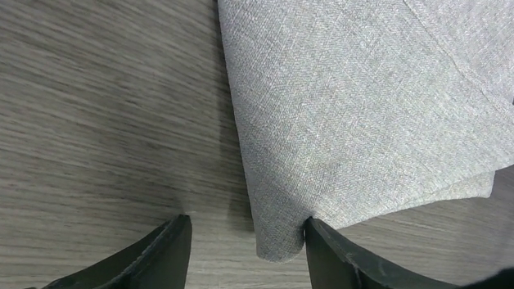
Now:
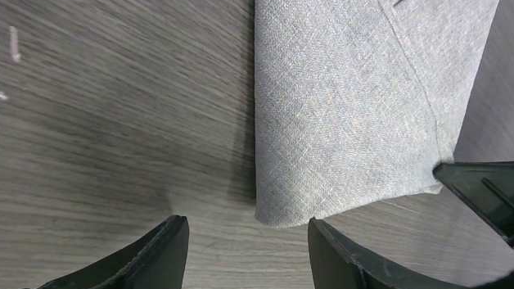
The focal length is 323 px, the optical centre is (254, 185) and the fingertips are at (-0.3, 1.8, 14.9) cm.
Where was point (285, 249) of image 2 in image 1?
[276, 280]
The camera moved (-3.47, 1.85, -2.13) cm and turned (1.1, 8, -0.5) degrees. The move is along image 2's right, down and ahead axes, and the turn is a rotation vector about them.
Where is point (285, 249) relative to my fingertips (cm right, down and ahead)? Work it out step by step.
Same point in image 1: (276, 280)
Lens distortion: small
With the camera's turn undone = (276, 280) rotated by (-1.1, -8, 0.5) degrees = (230, 287)
Disparity in x = 230 - 285 = -55 px
Pixels from centre = 230 - 254 = -24 px
Depth = (focal length · move right - pixels from centre · move ahead) / disparity = (323 · (-3.47) - (-24) · (-2.13)) / (-55) = (-1120.81 - 51.12) / (-55) = -1171.93 / (-55) = 21.3 cm
Right of the camera = (x - centre x) · depth / focal length = (285 - 254) · 21.3 / 323 = 2.0 cm
Down from the camera = (y - centre y) · depth / focal length = (249 - 185) · 21.3 / 323 = 4.2 cm
Offset = (right, down, depth) - fingertips = (2.0, 4.2, 21.3) - (-0.3, 1.8, 14.9) = (2.3, 2.4, 6.4) cm
If I closed now, would that point be between the fingertips? no
